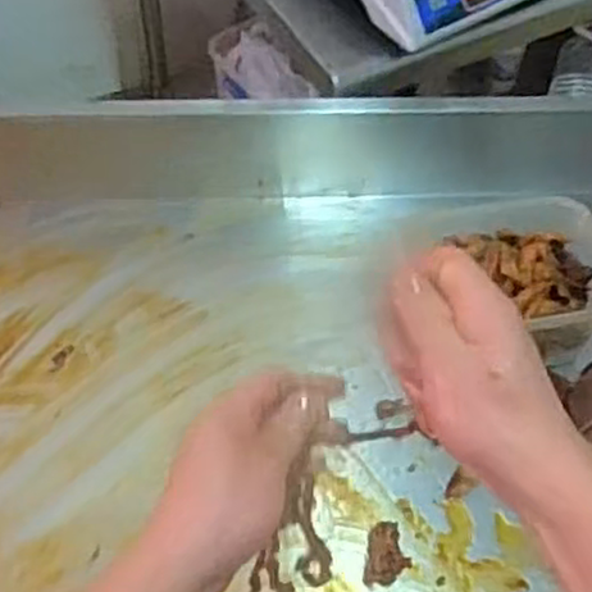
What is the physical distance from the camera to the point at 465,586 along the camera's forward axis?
0.89 metres

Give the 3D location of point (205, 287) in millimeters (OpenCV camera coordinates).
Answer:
(-102, -10, 1059)

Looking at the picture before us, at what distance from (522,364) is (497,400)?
2.1 centimetres

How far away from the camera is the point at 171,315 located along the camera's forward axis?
3.416ft

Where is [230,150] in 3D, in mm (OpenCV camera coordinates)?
(-81, -180, 1149)

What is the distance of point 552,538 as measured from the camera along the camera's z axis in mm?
399

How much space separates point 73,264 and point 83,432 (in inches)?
8.28

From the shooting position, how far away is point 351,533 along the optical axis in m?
0.91

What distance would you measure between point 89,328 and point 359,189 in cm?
36.6

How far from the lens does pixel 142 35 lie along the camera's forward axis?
1.63 metres

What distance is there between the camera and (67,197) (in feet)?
3.67

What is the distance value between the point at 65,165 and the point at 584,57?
3.030 ft

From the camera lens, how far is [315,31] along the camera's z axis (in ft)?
3.64

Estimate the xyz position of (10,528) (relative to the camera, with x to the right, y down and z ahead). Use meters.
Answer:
(-0.272, 0.222, 0.899)

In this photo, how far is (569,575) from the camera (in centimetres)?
39.8

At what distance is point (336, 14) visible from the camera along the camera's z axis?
109.7cm
